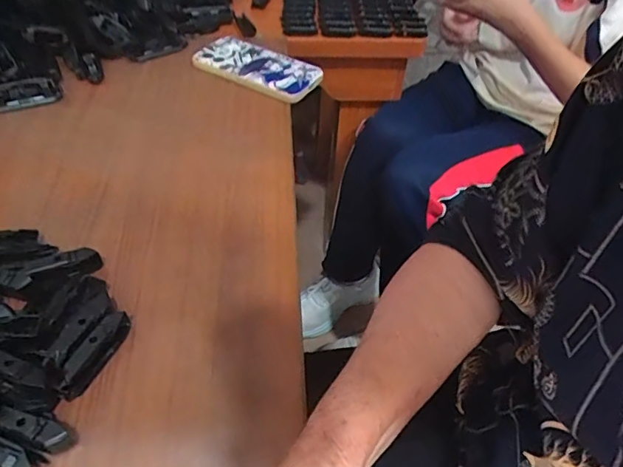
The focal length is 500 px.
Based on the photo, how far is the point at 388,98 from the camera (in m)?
0.83

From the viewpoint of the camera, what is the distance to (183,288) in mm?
412

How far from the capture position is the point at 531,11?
2.369 feet

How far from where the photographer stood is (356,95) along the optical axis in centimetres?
82.7

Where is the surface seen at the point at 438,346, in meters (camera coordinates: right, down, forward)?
(0.081, 0.073, 0.320)

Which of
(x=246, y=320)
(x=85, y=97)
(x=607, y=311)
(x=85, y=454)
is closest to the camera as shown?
(x=607, y=311)

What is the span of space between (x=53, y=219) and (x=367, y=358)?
0.32 m

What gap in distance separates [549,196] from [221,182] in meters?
0.33

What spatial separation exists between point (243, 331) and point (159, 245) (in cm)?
11.8

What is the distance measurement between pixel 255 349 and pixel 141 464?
10.8cm

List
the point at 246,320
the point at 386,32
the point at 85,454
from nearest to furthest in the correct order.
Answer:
the point at 85,454, the point at 246,320, the point at 386,32

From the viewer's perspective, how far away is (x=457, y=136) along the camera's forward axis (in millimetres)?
837

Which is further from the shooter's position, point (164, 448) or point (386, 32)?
point (386, 32)

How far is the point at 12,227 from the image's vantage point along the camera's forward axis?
43.1 cm

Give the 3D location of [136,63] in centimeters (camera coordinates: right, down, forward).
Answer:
(-22.3, -21.7, 63.7)

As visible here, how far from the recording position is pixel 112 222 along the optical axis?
1.498 ft

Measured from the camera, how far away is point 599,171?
0.25m

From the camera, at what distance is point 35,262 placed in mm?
396

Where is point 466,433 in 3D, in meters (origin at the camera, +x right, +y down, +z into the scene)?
(0.122, 0.157, 0.392)

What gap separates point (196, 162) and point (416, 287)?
0.30 metres

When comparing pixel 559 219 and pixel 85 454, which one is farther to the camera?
pixel 85 454

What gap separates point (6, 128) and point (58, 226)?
180 millimetres

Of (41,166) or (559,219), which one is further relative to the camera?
(41,166)
